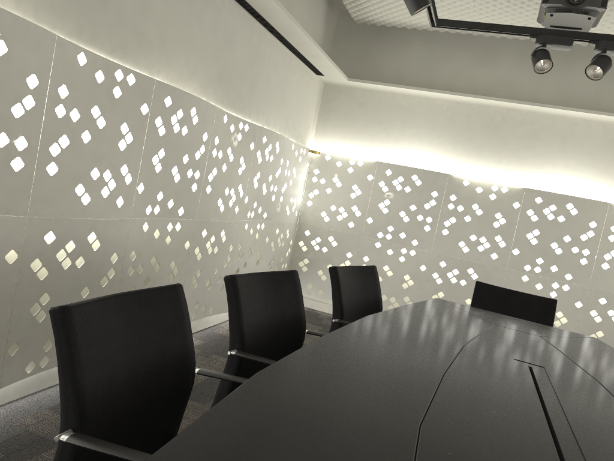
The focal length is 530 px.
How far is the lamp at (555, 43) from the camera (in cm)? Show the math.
Edges: (535, 44), (573, 44)
True size ≈ 19.4 cm
Apparent size = 573 - 535 = 38 px
Distance from the camera = focal length · true size / apparent size = 530 · 19.4 / 38 = 270.6 cm
